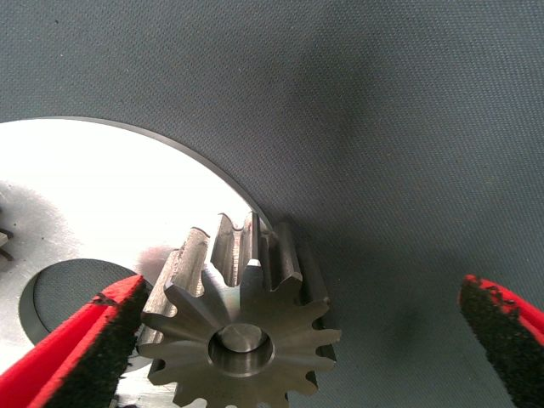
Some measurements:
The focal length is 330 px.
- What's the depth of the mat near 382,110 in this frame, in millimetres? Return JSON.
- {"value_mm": 101}
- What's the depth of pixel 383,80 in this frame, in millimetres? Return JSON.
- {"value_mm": 98}
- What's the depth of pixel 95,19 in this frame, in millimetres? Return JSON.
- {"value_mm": 85}
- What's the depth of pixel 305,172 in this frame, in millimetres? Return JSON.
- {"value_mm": 105}
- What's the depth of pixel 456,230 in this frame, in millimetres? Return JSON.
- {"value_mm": 119}
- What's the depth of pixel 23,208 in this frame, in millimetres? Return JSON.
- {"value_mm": 93}
